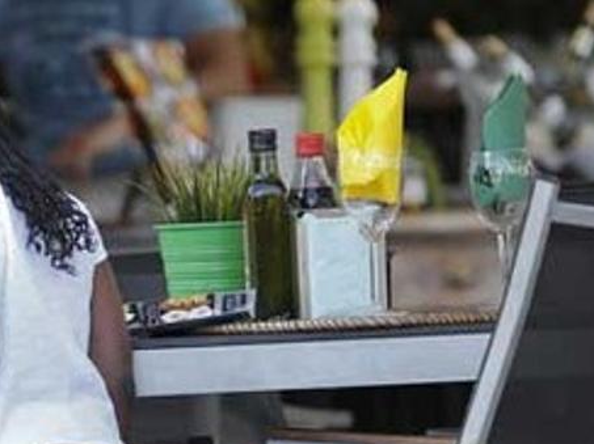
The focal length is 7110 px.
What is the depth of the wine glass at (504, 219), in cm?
867.2
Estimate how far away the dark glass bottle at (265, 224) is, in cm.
849.2
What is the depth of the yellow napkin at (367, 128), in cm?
846.1
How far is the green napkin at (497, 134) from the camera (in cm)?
867.2
